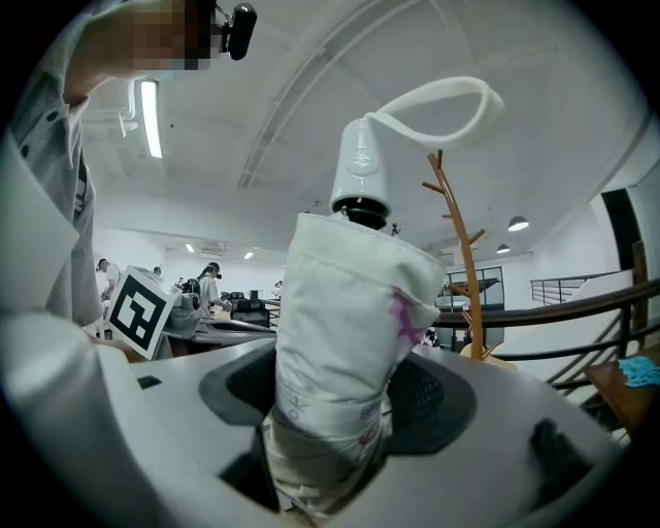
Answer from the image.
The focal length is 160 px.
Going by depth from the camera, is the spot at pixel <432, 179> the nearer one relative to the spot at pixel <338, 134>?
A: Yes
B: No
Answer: B: No
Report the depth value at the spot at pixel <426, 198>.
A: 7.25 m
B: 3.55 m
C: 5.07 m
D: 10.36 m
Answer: B: 3.55 m
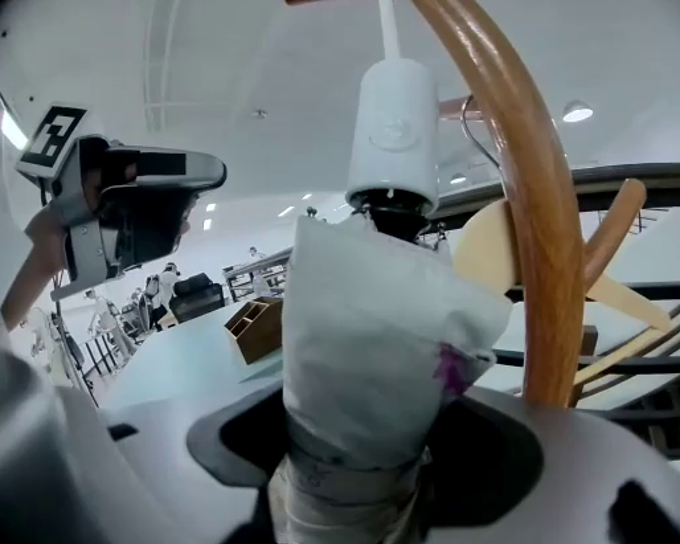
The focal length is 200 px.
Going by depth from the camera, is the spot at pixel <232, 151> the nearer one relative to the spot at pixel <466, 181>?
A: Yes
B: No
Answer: A: Yes
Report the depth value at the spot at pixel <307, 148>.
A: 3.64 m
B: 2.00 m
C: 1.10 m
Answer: A: 3.64 m
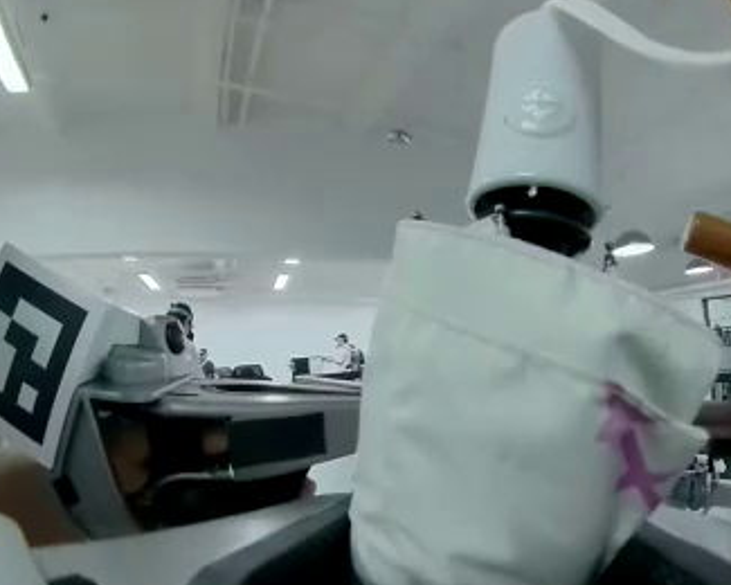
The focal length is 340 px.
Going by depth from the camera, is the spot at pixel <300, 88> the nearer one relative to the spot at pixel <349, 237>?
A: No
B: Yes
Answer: B: Yes
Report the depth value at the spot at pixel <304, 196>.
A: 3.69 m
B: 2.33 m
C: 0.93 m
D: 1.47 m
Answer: A: 3.69 m
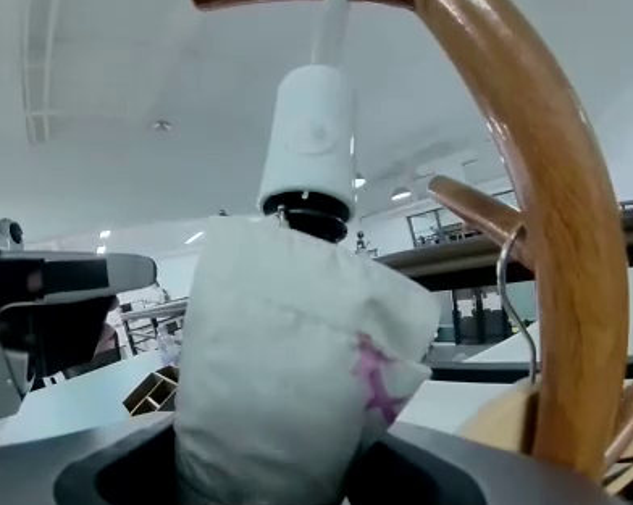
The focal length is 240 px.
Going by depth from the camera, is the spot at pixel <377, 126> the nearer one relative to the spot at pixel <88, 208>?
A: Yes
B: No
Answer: B: No
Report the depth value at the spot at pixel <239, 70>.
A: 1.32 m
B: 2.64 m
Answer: B: 2.64 m
